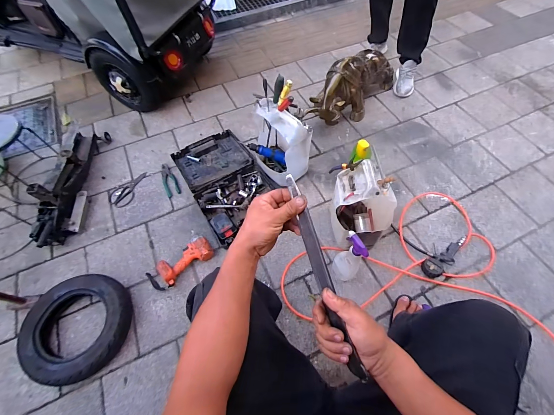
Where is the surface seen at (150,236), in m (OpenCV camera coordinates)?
(-0.535, 0.123, 1.129)

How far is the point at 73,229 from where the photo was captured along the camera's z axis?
3.633 feet

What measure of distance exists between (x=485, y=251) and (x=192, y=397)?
1174 mm

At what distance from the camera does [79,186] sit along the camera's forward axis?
47.68 inches

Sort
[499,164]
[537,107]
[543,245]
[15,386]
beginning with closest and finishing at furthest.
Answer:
1. [15,386]
2. [543,245]
3. [499,164]
4. [537,107]

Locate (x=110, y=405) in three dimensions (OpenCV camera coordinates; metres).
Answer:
(-0.519, 0.618, 0.840)

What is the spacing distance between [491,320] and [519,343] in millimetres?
49

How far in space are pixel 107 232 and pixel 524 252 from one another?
1.71 meters

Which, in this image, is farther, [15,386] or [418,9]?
[418,9]

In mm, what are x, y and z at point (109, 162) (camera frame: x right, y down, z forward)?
(-835, -226, 1331)

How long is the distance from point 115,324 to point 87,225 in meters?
0.48

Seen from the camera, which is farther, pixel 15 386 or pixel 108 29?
pixel 108 29

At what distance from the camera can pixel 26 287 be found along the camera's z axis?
1.05 metres

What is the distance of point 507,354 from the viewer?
0.48m

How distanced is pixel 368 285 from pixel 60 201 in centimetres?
129.6

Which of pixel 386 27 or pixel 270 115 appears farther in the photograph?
pixel 386 27

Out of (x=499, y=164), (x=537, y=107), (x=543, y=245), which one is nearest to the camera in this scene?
(x=543, y=245)

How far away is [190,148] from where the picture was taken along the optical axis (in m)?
1.31

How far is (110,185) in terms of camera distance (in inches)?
50.07

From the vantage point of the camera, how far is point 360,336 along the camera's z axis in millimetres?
401

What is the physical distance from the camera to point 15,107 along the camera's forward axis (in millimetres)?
1412

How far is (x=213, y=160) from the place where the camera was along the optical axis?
1.28m

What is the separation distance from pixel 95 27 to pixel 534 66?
2.44 metres
